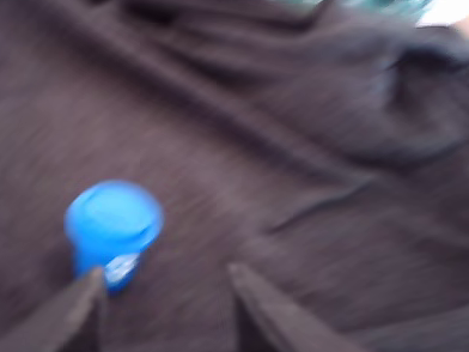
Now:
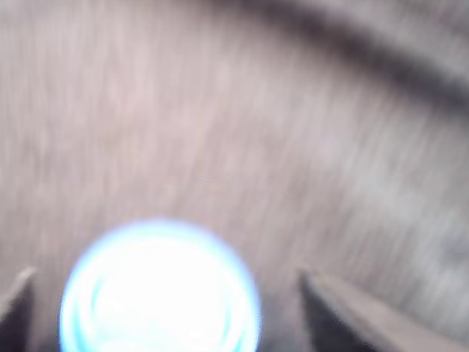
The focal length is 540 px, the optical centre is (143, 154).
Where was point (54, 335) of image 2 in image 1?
[54, 252]
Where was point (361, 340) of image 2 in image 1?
on the gripper
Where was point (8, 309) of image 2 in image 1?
on the gripper
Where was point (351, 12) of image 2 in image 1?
[223, 106]
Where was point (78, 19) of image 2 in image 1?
[61, 95]
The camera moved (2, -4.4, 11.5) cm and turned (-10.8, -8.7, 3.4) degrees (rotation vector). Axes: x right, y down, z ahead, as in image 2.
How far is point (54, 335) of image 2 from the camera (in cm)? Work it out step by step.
In image 1: (54, 252)
Lens distortion: small
Without the rotation = (54, 252) rotated by (10.8, 8.7, -3.4) degrees = (141, 151)
Shift in y = 151 - 335 = -184 px
Pixels from centre = 151 - 154 = -3 px
Depth = (focal length × move down - pixels from centre × move ahead) / shift = (540 × (-4.4) - (-3) × 11.5) / (-184) = (-2376 - (-34.5)) / (-184) = -2341.5 / (-184) = 12.7 cm
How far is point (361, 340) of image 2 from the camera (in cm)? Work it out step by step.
In image 1: it moves with the camera, so can't triangulate
Depth ≈ 10.0 cm
